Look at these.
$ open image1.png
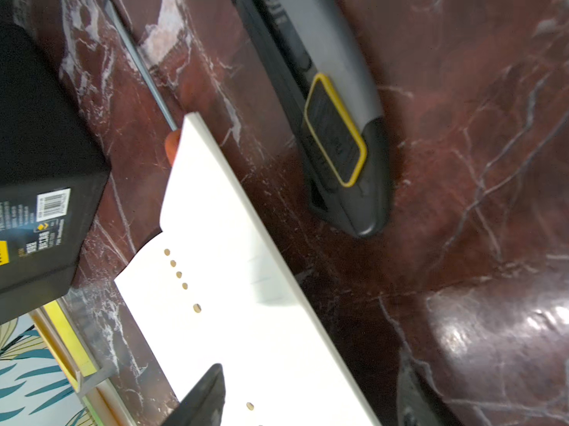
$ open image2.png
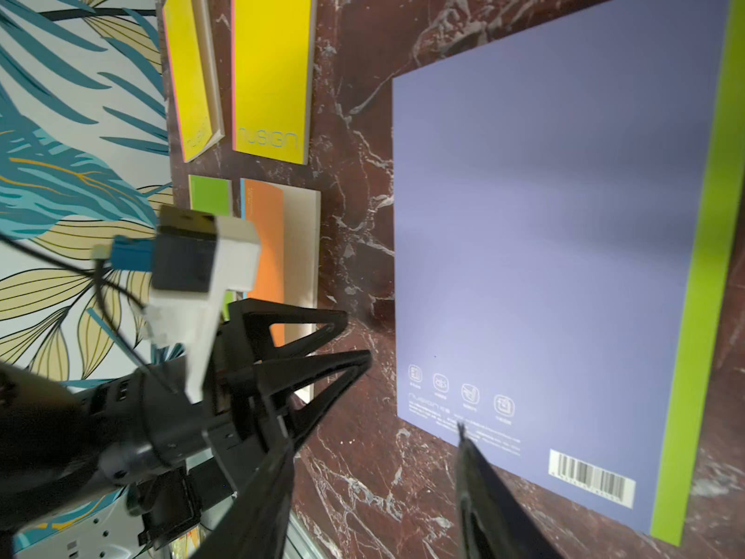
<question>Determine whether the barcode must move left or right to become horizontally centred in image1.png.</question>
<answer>right</answer>
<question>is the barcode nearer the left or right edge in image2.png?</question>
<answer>right</answer>
